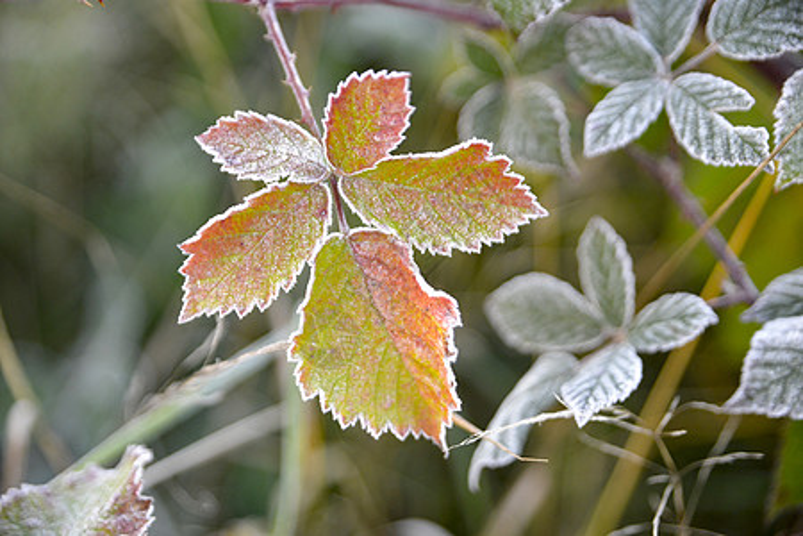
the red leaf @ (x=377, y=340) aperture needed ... 40 millimeters
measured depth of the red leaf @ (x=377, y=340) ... 282 millimeters
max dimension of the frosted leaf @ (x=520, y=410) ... 44 millimeters
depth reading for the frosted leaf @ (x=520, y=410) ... 320 millimeters
